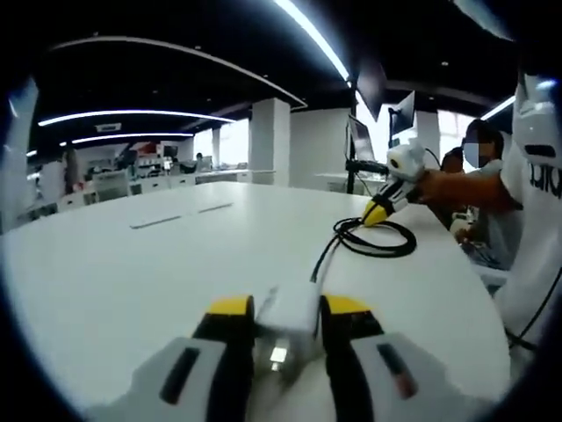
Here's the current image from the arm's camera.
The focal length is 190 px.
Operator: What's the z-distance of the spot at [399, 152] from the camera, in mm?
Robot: Estimated at 295 mm.
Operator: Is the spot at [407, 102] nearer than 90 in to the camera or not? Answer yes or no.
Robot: yes
